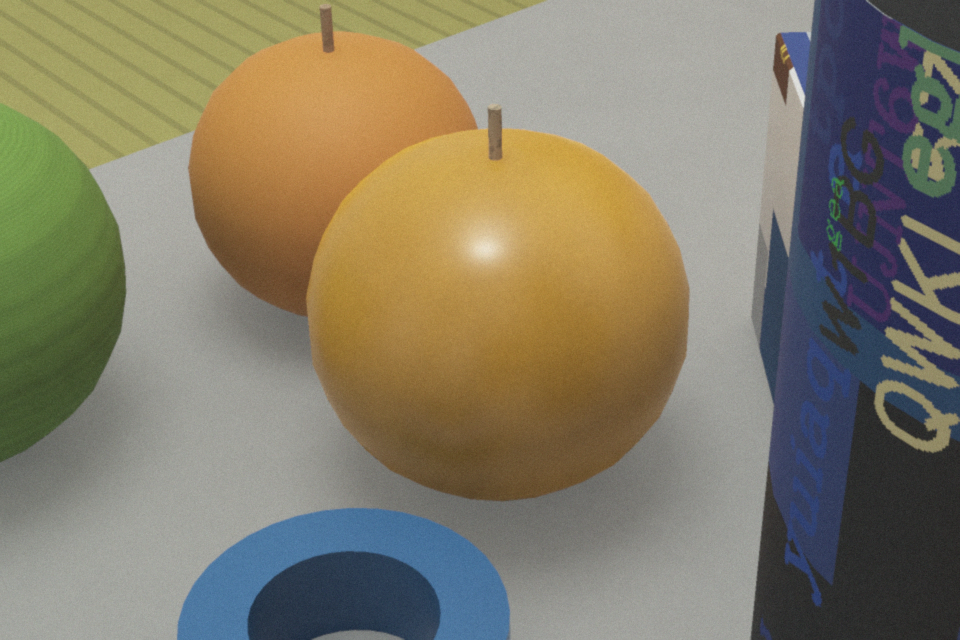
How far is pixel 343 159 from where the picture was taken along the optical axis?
33.9cm

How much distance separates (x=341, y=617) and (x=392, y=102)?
0.11m

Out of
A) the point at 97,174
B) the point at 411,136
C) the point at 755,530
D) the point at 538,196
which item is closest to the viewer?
the point at 538,196

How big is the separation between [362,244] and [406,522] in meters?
0.05

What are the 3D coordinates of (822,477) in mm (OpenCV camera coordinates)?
(38, 17, 180)

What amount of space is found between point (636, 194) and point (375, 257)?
51 mm

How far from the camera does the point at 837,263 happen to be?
0.17 m

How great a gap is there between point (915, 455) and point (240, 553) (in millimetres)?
150

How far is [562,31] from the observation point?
1.668 ft

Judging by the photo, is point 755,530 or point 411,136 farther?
point 411,136

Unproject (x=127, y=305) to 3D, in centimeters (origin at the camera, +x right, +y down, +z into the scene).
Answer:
(-8.3, -0.3, 38.5)

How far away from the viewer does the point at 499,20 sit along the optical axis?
51.6 centimetres

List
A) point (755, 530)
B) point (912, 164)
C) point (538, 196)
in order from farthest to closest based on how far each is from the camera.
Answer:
point (755, 530) > point (538, 196) > point (912, 164)

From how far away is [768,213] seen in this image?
1.143 feet

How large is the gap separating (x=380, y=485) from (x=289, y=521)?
4.0cm

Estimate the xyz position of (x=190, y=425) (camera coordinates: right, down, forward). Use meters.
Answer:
(-0.061, 0.022, 0.346)

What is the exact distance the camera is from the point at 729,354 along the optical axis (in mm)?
364

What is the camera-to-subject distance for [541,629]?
0.966 feet

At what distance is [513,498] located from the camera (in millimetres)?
310

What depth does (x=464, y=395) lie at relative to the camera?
0.935 ft

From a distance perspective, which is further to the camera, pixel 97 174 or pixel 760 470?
pixel 97 174

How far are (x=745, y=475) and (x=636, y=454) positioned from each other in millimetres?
22
